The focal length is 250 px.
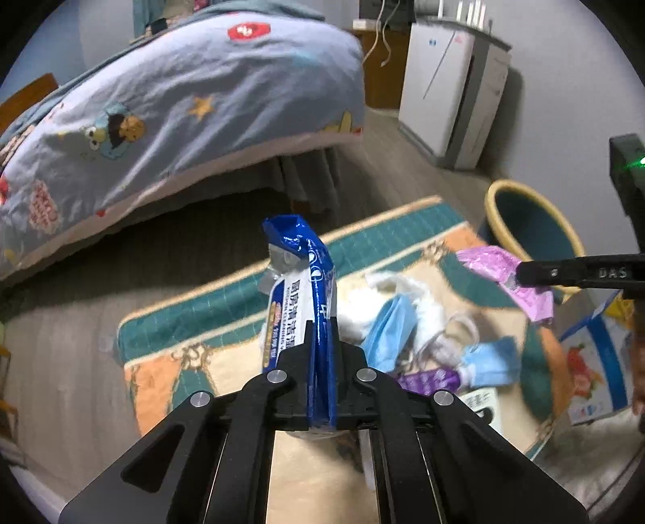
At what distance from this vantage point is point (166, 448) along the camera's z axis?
0.039 m

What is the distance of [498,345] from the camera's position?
209 mm

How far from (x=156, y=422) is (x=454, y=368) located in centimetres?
31.4

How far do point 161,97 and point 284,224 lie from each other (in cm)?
39.0

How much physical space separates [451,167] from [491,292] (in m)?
0.786

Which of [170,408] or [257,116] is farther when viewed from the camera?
[257,116]

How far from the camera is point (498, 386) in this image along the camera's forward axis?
204mm

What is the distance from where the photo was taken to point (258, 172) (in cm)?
45.5

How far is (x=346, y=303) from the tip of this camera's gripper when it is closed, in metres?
0.133

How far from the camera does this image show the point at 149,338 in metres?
0.230

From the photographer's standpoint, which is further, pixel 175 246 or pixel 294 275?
pixel 175 246

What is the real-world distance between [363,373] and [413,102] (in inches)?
44.35

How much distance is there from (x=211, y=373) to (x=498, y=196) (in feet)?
1.754

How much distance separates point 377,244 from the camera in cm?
31.3

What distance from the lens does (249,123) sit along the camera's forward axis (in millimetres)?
333

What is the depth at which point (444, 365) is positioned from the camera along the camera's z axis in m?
0.214

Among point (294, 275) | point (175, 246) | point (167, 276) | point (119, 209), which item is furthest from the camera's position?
point (175, 246)

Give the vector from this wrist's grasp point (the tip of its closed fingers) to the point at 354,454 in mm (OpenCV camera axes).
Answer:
(29, 139, 49)

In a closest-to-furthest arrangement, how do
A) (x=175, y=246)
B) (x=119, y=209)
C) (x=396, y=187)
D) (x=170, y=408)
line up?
(x=170, y=408) → (x=119, y=209) → (x=175, y=246) → (x=396, y=187)

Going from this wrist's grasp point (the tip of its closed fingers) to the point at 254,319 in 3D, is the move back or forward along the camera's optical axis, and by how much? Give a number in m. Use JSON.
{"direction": "forward", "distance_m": 0.125}

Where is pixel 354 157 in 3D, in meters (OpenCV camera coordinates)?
(0.118, -0.405, 0.857)

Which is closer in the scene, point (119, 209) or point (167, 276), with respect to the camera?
point (119, 209)

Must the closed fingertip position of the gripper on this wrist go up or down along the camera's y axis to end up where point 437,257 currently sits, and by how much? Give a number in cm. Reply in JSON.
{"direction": "up", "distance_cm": 4.6}

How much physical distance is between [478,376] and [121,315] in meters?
0.734

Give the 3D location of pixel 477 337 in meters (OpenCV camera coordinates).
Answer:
(0.180, 0.083, 0.241)

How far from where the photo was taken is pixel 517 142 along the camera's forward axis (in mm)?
649

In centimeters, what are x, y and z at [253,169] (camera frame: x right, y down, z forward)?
(-13.7, -19.0, 44.8)
